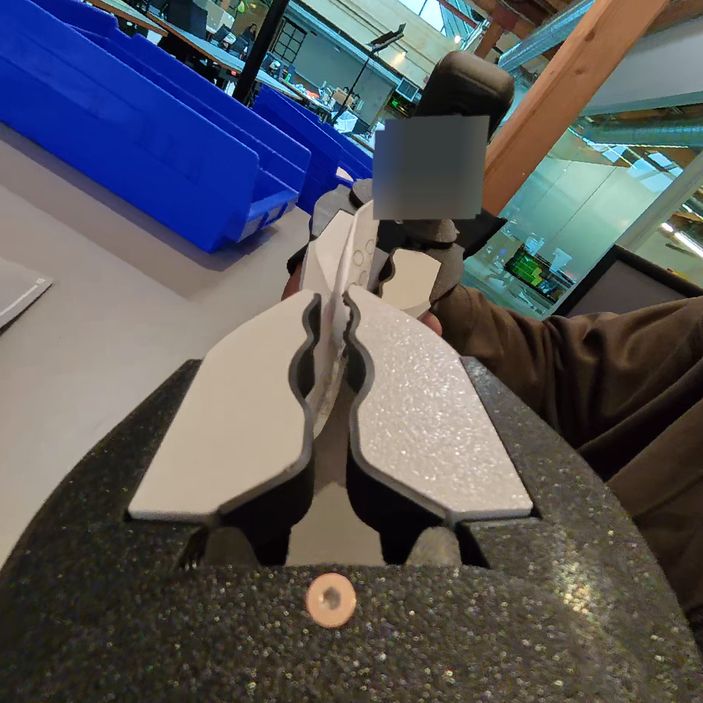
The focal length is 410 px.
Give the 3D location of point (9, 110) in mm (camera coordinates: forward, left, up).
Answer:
(320, 291, 205)

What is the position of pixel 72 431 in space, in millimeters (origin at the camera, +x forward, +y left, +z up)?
(175, 121, -34)

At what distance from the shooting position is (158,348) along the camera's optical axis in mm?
241

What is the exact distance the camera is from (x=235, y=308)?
32.3cm

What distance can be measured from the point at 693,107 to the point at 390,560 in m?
4.87

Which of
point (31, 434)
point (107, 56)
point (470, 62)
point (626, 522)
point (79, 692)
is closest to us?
point (79, 692)

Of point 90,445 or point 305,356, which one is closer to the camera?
point 305,356

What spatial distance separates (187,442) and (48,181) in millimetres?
347

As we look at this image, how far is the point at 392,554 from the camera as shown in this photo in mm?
225

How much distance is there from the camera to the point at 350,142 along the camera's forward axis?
3.117 feet

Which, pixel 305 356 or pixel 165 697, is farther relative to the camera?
pixel 305 356

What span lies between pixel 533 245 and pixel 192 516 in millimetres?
4654

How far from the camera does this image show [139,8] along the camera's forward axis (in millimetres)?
4415

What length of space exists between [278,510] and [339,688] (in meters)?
0.03

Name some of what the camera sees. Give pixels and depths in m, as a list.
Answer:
- long blue plastic bins [101, 131]: 0.317 m

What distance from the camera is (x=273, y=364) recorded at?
0.09 m

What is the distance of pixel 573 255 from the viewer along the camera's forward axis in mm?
3580

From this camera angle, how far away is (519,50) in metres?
4.59
